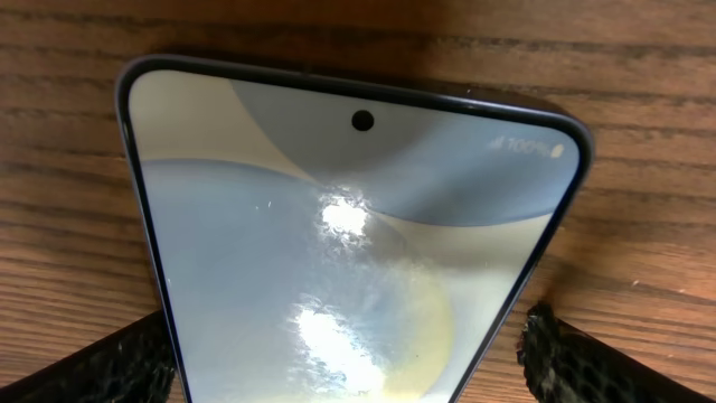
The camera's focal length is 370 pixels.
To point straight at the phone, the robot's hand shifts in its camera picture up.
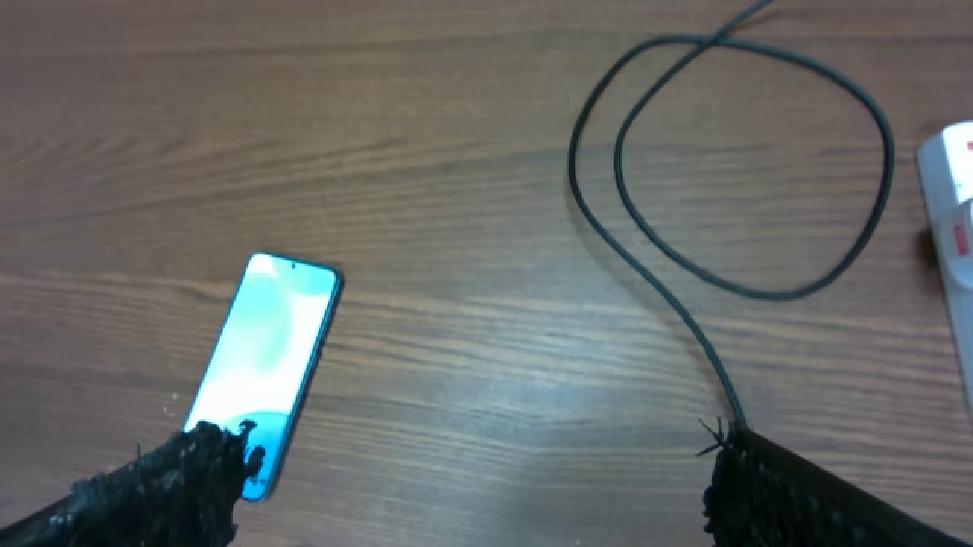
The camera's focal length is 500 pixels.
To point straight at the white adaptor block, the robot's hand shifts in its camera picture up.
